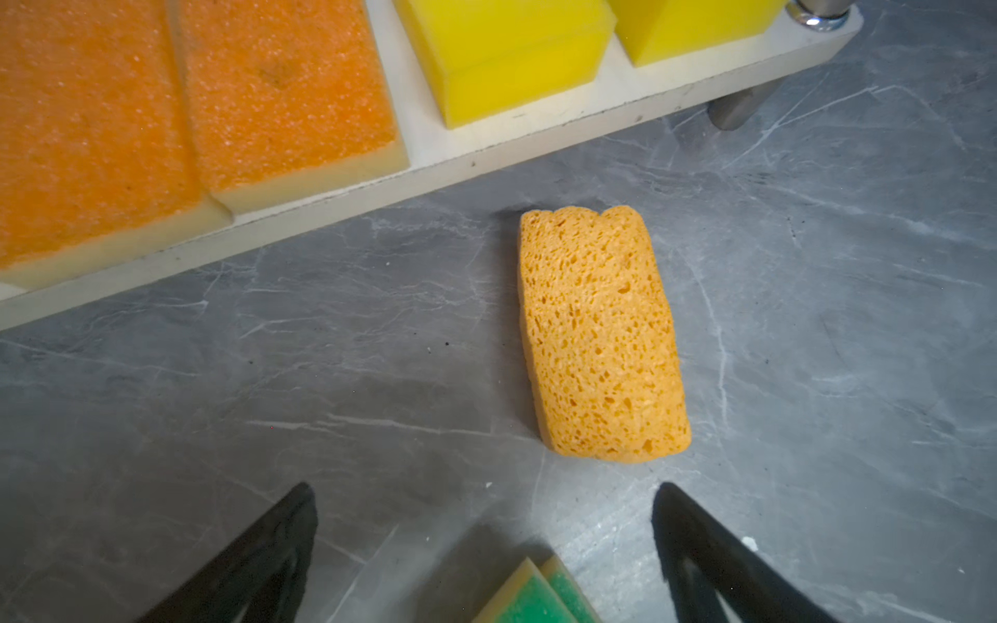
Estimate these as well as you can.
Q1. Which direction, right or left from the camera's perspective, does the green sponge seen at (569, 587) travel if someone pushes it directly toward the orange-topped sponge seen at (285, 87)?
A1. left

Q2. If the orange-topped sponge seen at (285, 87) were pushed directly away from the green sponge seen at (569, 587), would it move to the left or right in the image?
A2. left

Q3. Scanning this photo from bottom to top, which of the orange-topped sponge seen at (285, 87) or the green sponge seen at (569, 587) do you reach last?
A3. the orange-topped sponge

